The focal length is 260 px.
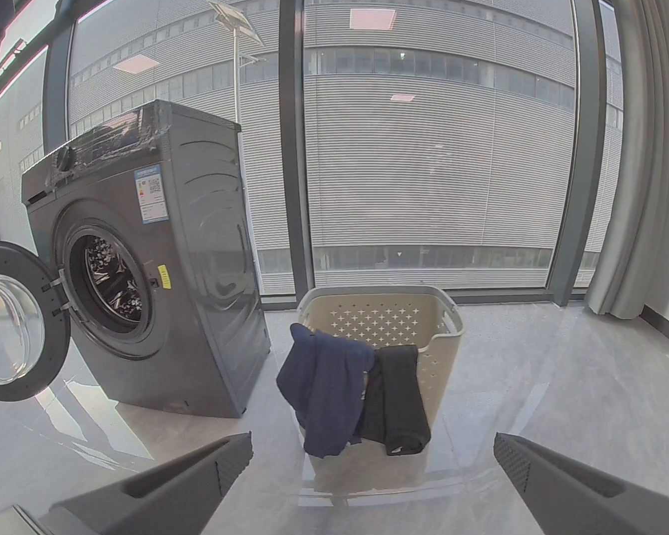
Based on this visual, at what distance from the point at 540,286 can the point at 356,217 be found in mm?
1240

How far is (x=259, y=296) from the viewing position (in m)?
0.945

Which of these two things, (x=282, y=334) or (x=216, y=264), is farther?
(x=282, y=334)

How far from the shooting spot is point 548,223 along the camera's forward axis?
3.958 feet

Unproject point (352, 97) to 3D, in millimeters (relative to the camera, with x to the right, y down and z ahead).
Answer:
(65, -768, 1077)

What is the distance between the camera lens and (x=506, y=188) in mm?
1169

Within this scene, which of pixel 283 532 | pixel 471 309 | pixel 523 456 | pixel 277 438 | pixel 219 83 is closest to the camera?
pixel 523 456

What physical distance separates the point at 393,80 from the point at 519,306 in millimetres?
1338

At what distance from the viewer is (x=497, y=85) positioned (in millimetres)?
984

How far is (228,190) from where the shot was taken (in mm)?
731

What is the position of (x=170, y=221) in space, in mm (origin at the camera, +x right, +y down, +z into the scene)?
(-333, -100, 489)

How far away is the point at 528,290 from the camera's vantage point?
4.317 feet

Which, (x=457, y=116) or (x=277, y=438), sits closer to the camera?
(x=277, y=438)

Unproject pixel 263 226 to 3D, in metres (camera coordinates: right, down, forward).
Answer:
(-0.346, -0.206, 1.265)

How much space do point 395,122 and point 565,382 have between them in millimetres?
1302

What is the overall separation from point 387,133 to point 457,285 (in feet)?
2.921

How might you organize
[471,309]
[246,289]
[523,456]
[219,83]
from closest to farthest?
1. [523,456]
2. [246,289]
3. [219,83]
4. [471,309]

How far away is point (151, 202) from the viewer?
47.5 cm

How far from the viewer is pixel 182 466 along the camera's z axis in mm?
58

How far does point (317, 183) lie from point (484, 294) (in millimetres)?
1069

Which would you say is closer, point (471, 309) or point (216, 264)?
point (216, 264)

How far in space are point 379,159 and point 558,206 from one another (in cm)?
107.1

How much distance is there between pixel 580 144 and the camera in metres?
0.984
